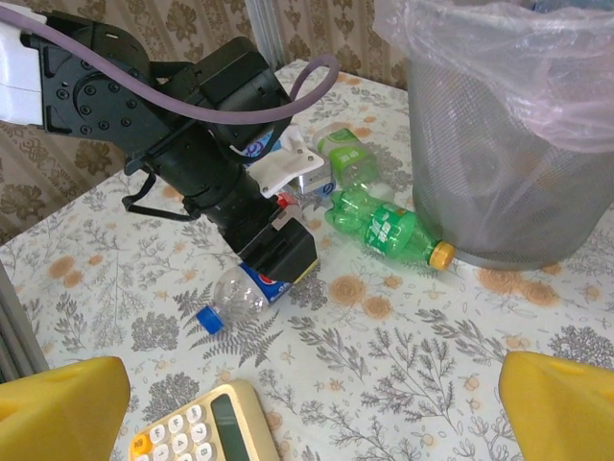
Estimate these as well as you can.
How much jaw opening does the green bottle near (385, 226) require? No need to be exact.
56 mm
how big is the green bottle near (385, 226) lengthwise
No need to be exact.
158 mm
I'd like the distance from the camera to the blue label near (273, 293). No need to be exact.
436 mm
Kindly provide the distance between the green bottle near (385, 226) and the blue label near (273, 293). No need to be exact.
149 mm
